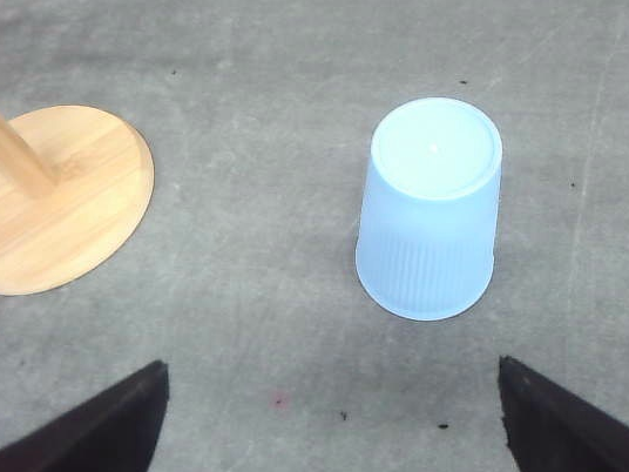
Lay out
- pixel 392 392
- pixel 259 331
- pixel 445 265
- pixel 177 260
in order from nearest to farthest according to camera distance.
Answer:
pixel 445 265, pixel 392 392, pixel 259 331, pixel 177 260

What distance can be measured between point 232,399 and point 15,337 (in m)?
0.145

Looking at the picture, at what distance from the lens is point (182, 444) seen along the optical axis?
288 millimetres

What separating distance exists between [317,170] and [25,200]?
0.649 ft

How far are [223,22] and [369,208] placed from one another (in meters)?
0.275

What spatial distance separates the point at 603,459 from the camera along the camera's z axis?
3.21 inches

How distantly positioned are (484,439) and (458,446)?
0.014 m

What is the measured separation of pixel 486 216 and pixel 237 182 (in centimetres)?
18.7

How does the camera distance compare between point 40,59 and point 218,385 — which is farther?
point 40,59

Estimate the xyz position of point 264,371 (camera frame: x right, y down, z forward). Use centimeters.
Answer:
(-2.8, 7.8, 30.3)

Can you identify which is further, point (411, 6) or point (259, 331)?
point (411, 6)

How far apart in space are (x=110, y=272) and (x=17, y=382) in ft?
0.267

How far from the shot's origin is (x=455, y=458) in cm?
26.8

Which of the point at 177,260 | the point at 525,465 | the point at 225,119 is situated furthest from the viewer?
the point at 225,119

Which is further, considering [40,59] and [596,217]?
[40,59]

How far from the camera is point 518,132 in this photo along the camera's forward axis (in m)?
0.364

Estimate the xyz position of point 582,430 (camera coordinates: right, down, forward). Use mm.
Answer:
(46, 33, 88)

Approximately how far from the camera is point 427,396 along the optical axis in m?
0.285

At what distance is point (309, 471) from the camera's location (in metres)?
0.274

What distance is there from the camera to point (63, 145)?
389 millimetres

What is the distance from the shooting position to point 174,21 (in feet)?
1.515

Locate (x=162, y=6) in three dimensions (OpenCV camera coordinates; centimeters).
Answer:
(-13.1, -19.9, 47.4)

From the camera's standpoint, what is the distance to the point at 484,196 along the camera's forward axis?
0.228m
